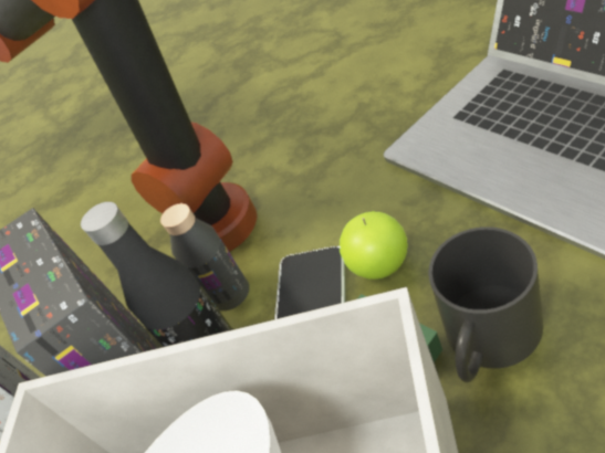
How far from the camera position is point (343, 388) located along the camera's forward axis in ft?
1.66

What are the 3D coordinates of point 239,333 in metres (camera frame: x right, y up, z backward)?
(-0.044, -0.076, -0.450)

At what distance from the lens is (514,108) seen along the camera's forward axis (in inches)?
29.26

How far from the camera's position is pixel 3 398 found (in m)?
0.55

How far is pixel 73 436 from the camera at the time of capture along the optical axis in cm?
52.3

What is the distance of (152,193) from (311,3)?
59.2 centimetres

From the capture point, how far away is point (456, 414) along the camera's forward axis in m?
0.53

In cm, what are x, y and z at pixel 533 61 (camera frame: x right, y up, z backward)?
(30.5, 21.8, -78.5)

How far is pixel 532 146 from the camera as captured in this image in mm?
693

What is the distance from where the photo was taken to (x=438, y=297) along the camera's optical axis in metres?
0.51

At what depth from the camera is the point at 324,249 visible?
2.296ft
